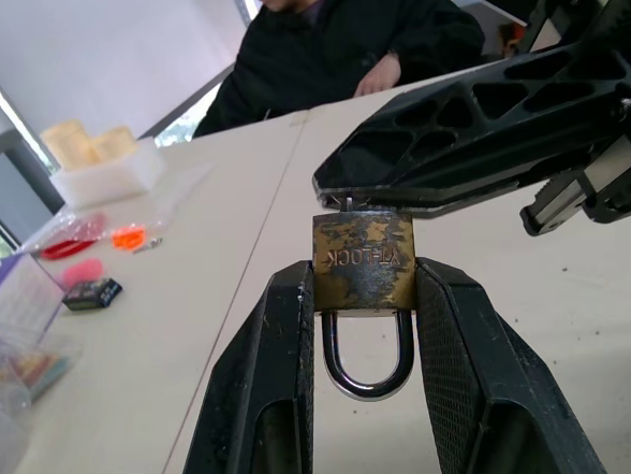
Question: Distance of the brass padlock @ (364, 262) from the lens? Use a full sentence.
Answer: Judging by eye, the brass padlock @ (364, 262) is 9 centimetres from the camera.

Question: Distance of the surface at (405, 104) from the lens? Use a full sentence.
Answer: Judging by eye, the surface at (405, 104) is 10 centimetres from the camera.

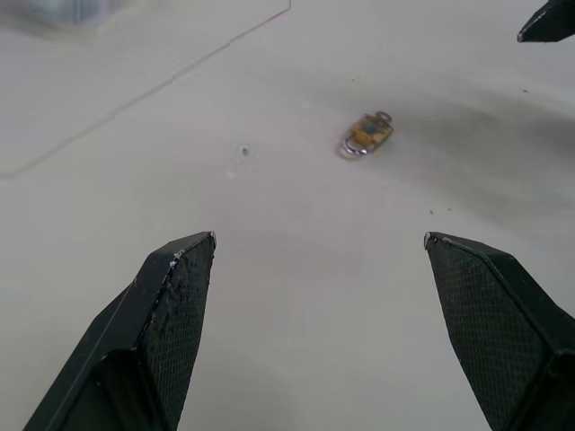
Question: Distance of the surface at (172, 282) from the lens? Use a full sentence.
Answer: Judging by eye, the surface at (172, 282) is 7 centimetres from the camera.

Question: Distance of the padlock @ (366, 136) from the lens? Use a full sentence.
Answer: Judging by eye, the padlock @ (366, 136) is 24 centimetres from the camera.

